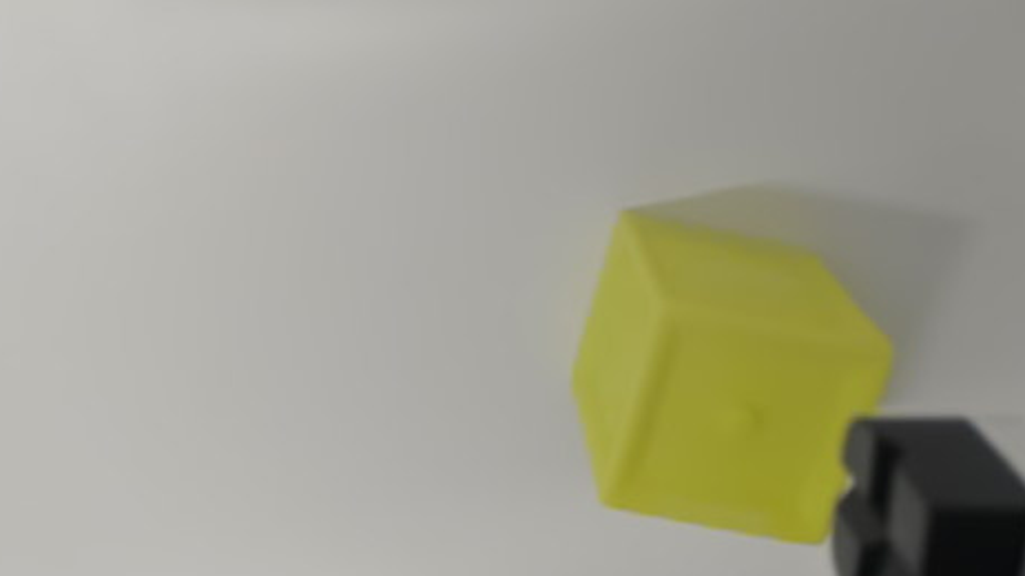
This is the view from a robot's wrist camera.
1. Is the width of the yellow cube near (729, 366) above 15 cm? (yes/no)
No
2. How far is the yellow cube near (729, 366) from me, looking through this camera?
25 cm
